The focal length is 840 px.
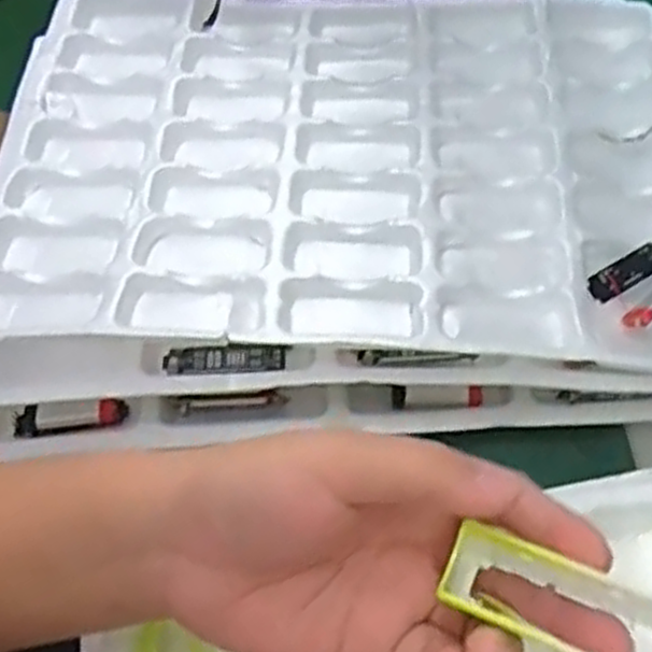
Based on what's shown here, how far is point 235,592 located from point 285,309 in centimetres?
19.9

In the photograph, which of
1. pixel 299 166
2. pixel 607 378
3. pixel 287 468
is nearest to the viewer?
pixel 287 468

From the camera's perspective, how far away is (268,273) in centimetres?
47.6

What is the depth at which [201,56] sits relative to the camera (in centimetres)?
60.6

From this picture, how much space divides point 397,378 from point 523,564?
0.189m

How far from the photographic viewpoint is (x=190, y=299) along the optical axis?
0.480 meters

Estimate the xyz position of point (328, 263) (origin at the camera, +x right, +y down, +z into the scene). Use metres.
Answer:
(0.002, -0.038, 0.507)

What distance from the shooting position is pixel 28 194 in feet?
1.762

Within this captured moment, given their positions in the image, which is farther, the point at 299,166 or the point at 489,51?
the point at 489,51

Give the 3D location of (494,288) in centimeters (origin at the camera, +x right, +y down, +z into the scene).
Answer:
(9.9, -2.2, 48.7)

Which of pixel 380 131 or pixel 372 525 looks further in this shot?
pixel 380 131

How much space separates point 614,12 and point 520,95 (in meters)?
0.114

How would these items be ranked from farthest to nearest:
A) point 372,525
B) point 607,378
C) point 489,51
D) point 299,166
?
point 489,51 > point 299,166 > point 607,378 > point 372,525

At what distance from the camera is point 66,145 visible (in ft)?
1.858

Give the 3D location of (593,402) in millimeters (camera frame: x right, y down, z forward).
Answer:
(159, 46, 495)

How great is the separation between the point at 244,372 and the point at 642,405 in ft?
0.771

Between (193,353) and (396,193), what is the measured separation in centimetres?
16.3

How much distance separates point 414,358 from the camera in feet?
1.584

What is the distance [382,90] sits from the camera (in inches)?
22.69

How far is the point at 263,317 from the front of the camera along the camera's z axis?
0.463 metres

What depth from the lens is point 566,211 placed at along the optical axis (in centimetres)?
50.6

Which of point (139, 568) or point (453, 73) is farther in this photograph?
point (453, 73)

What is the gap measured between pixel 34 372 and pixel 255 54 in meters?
0.275
